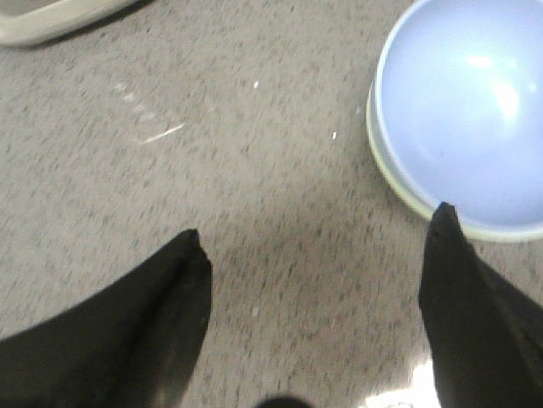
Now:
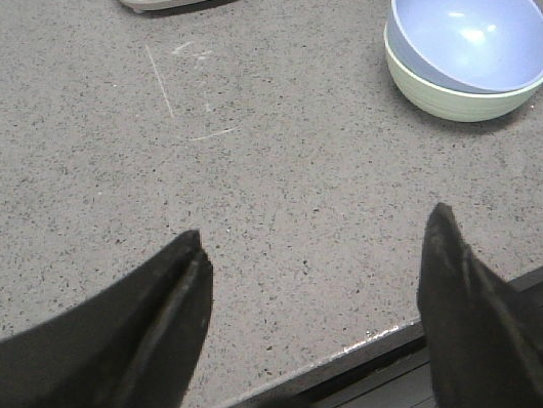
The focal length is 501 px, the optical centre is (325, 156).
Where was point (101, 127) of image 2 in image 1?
out of view
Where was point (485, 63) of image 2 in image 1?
[511, 110]
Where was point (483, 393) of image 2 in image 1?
on the gripper
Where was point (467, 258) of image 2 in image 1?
on the gripper
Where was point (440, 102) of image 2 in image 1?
hidden
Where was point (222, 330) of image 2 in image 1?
out of view
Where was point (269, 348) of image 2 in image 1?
out of view
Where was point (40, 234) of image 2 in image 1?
out of view
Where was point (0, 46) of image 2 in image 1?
out of view
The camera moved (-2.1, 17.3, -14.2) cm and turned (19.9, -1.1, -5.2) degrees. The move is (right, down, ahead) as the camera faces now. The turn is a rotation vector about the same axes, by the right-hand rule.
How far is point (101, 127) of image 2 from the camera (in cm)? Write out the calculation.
Match in image 1: out of view, so can't triangulate
Estimated depth ~ 41.0 cm
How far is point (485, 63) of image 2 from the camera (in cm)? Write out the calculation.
Match in image 1: (511, 110)
Lens distortion: small
With the camera's turn undone = (511, 110) rotated by (-19.9, 1.1, 5.2) degrees = (524, 306)
Disparity in y = 306 - 63 = 243 px
Pixels from centre = 306 - 156 = 150 px
Depth = (focal length * move down - pixels from centre * move ahead) / disparity = (501 * 17.3 - 150 * (-14.2)) / 243 = (8667.3 - (-2130)) / 243 = 10797.3 / 243 = 44.4 cm
